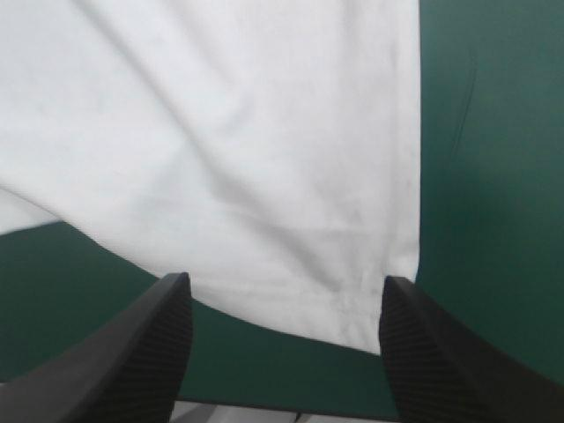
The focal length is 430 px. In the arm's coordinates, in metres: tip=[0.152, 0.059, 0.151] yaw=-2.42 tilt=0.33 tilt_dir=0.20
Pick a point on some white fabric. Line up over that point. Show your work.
White fabric: at (230, 143)
Spot straight below the gripper: (332, 231)
Error right in the image ≈ -0.047 m
Error up in the image ≈ 0.037 m
Image right, in the arm's axes = (cos(yaw), sin(yaw)) = (cos(-2.42), sin(-2.42)) = (-0.751, -0.661)
Image up, in the arm's axes = (-sin(yaw), cos(yaw)) = (0.661, -0.751)
Move = error right * image right + error up * image up = -0.047 * (-0.751, -0.661) + 0.037 * (0.661, -0.751) = (0.060, 0.003) m
New position = tip + move = (0.152, 0.059) + (0.060, 0.003) = (0.212, 0.062) m
Distance to move = sqrt(0.060^2 + 0.003^2) = 0.060 m
Lined up before the move (within 0.02 m)? 0.060 >= 0.02, so no
